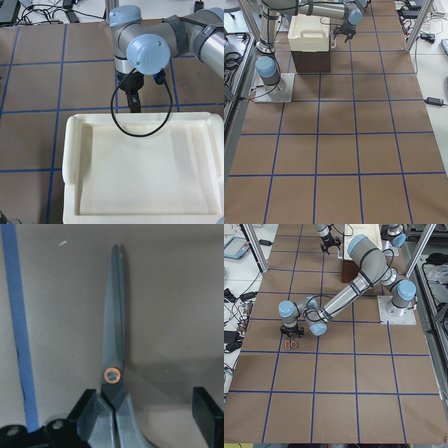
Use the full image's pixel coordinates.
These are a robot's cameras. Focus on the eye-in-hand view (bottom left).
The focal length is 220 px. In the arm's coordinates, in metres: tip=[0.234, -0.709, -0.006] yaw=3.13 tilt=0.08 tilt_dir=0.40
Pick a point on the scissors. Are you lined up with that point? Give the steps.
Scissors: pixel (114, 331)
Where the gripper would land: (143, 414)
Offset right in the picture ≈ -0.020 m
Offset up in the picture ≈ 0.063 m
Picture right, in the arm's axes = (cos(yaw), sin(yaw)) = (cos(3.13), sin(3.13)) = (-1.000, 0.012)
Picture up, in the arm's axes = (-sin(yaw), cos(yaw)) = (-0.012, -1.000)
Move = offset right * picture right + offset up * picture up = -0.020 * (-1.000, 0.012) + 0.063 * (-0.012, -1.000) = (0.019, -0.063) m
Target = tip + move = (0.234, -0.709) + (0.019, -0.063) = (0.253, -0.772) m
Distance to move = sqrt(0.019^2 + (-0.063)^2) = 0.066 m
Lined up (within 0.02 m)? 0.066 >= 0.02, so no
